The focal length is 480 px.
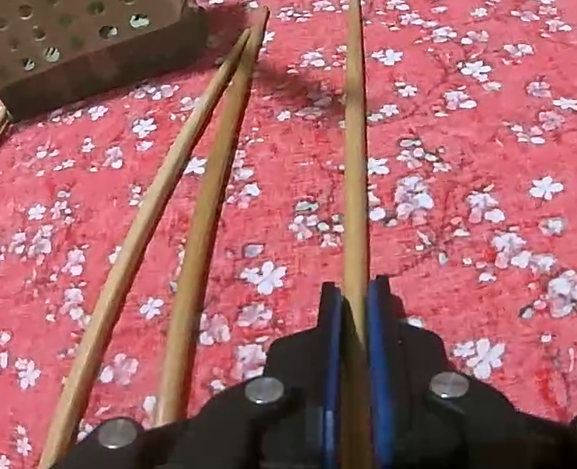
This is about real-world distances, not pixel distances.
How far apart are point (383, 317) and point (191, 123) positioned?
0.404 ft

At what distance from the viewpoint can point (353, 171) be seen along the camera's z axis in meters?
0.159

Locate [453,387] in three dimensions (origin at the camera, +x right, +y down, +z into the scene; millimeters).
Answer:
(29, 28, 79)

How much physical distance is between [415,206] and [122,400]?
0.111 m

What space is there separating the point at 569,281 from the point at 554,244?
13mm

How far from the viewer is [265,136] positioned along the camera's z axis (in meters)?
0.182

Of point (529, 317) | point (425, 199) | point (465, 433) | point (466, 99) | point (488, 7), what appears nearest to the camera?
point (465, 433)

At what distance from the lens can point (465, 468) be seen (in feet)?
0.208

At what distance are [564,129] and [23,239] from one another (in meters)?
0.222

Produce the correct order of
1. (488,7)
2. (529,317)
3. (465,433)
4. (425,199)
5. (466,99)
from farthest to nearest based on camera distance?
(488,7), (466,99), (425,199), (529,317), (465,433)

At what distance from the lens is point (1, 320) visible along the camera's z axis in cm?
16.5

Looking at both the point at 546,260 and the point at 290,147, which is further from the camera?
the point at 290,147

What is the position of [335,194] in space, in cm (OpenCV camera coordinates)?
(1.6, -1.3, 15.8)

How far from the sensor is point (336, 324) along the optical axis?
0.343ft

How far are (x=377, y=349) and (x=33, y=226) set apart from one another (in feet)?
0.530

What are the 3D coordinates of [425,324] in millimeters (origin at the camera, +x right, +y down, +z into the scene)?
(37, 25, 125)

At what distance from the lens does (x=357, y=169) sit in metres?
0.159

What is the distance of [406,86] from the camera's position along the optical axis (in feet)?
0.590

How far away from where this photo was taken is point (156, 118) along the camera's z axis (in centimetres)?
20.8

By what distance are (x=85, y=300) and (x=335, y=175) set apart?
0.328 feet

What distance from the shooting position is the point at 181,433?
0.260 feet

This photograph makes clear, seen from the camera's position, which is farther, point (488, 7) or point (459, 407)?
point (488, 7)

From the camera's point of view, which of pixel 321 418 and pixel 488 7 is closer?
pixel 321 418
